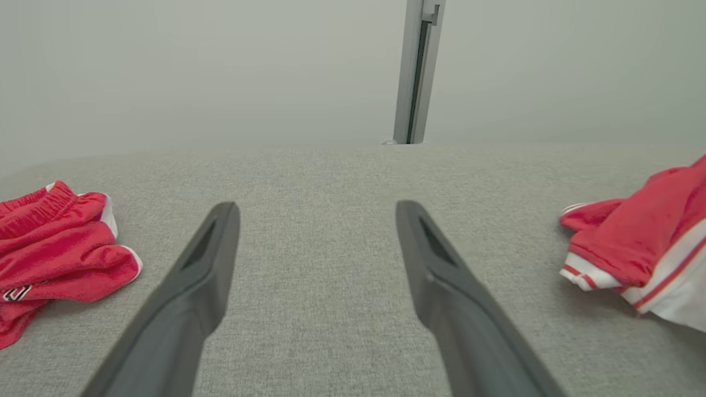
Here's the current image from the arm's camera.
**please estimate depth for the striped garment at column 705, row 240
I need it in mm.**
The camera is 237 millimeters from the striped garment at column 705, row 240.

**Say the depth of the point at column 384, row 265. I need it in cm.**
Looks like 28.0 centimeters.

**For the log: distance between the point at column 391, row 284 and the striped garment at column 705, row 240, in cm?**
Roughly 18.7 centimeters in a straight line.

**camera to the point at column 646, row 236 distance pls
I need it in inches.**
It's 9.5 inches away.

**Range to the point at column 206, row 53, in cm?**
I'd estimate 68.3 centimeters.

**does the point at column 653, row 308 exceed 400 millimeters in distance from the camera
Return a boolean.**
False

